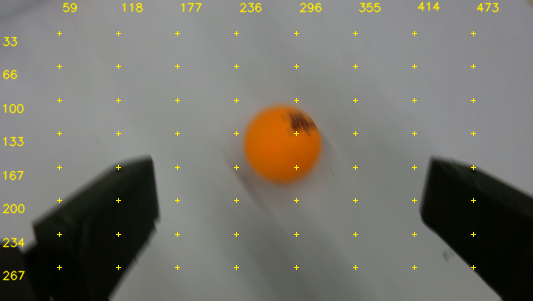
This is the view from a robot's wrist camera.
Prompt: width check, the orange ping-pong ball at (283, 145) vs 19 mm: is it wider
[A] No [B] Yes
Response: B

